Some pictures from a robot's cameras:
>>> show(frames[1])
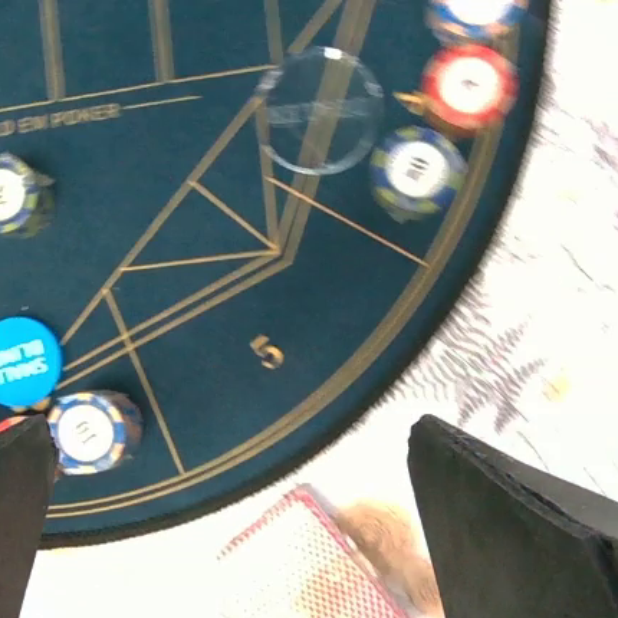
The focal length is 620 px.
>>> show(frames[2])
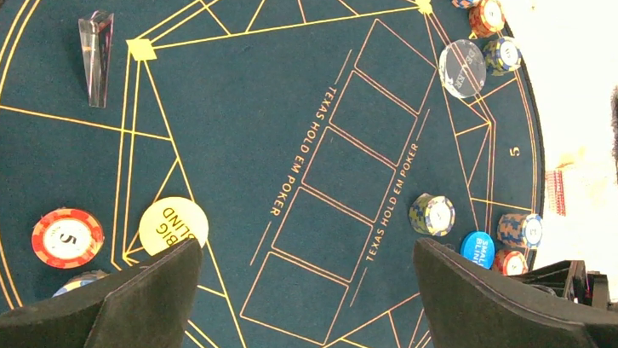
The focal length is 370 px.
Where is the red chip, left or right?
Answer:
Left
